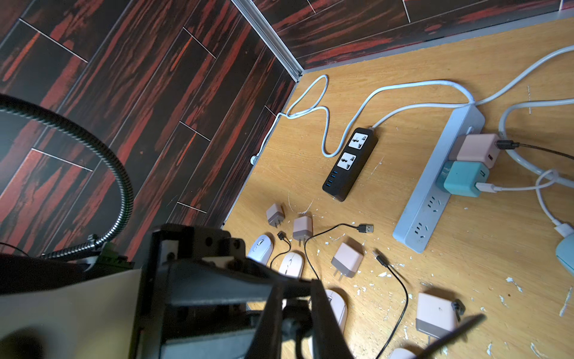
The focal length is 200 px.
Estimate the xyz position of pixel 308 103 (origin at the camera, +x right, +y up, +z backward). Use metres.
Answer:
(0.062, 0.233, -0.677)

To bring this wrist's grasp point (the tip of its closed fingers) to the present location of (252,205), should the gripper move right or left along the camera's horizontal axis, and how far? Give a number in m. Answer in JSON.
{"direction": "left", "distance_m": 0.123}

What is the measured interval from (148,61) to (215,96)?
19.5 centimetres

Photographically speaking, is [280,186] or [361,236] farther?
[280,186]

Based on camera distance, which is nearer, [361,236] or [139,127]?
[361,236]

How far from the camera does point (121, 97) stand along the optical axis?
0.539 m

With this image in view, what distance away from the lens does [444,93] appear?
15.33 inches

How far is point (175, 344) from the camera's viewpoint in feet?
0.322

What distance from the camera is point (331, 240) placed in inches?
16.63

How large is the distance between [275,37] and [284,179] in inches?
19.63

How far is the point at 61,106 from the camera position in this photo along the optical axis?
1.566 ft

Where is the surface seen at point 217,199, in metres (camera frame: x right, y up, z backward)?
(-0.281, -0.080, -0.776)

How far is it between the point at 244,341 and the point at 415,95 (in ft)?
1.641

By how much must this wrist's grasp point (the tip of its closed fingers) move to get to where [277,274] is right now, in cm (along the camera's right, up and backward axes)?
(-0.8, 0.1, -1.5)

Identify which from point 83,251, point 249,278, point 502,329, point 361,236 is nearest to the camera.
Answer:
point 249,278

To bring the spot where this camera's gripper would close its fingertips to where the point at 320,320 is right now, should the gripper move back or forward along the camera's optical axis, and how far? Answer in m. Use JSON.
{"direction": "back", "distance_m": 0.029}

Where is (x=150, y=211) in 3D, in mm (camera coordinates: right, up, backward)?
(-451, -101, -644)

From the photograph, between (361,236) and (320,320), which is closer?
(320,320)

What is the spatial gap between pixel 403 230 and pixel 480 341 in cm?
14.0

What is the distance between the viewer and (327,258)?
413mm

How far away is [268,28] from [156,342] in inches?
32.87

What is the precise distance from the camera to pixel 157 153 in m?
0.619

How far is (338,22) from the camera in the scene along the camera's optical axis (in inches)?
21.79

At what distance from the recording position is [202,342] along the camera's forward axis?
0.096m

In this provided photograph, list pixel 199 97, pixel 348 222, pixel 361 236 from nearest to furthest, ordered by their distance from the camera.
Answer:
pixel 361 236, pixel 348 222, pixel 199 97

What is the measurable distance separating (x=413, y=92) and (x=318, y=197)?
29.9 centimetres

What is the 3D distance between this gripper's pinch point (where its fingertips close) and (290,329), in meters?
0.024
